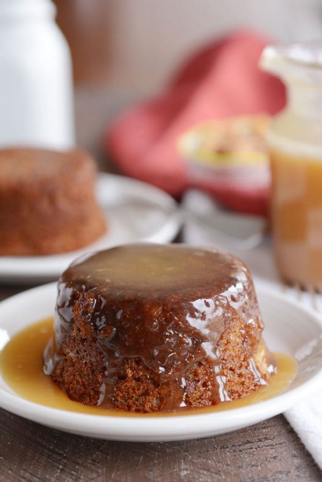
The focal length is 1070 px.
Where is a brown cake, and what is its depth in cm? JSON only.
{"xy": [156, 330], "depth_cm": 39.5}
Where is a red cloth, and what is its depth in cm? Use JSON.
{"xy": [193, 104], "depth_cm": 71.6}
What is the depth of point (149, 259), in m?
0.424
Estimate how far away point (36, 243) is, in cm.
54.5
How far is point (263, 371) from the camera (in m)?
0.411
